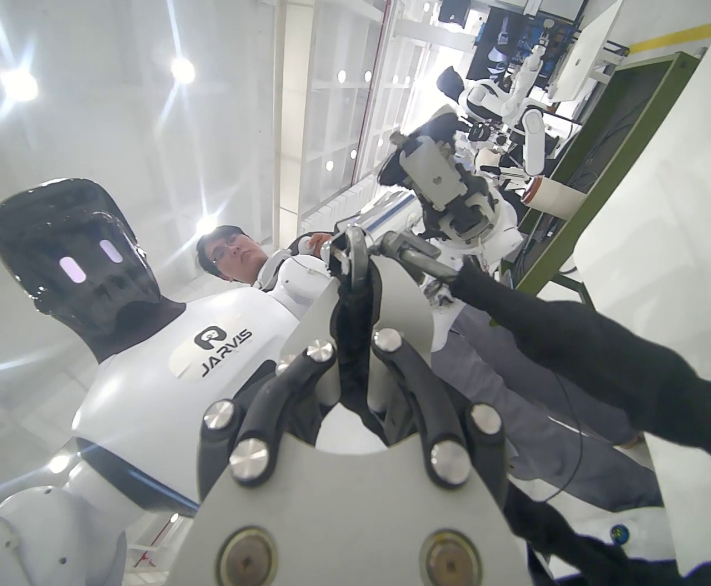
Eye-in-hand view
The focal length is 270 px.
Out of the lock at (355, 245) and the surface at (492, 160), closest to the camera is the lock at (355, 245).
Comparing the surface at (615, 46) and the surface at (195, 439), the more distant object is the surface at (615, 46).
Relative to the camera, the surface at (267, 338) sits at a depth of 1ft.
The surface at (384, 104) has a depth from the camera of 20ft.
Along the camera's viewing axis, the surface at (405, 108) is 22ft out.
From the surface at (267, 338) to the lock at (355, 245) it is 1ft.
